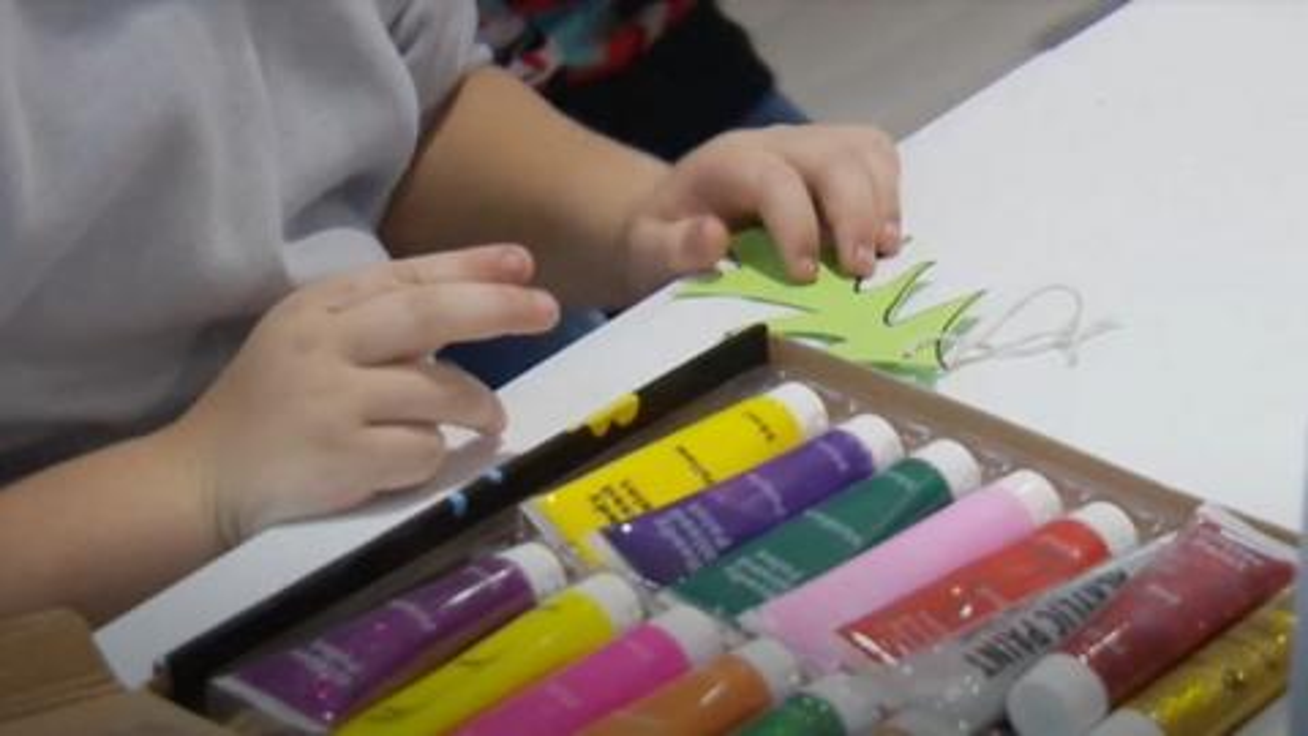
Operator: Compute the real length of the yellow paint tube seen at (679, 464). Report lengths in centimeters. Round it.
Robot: 9 centimeters
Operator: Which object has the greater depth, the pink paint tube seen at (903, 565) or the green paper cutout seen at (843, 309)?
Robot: the green paper cutout
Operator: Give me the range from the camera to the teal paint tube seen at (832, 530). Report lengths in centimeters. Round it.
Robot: 87 centimeters
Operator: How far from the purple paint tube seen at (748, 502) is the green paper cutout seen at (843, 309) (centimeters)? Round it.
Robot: 13 centimeters
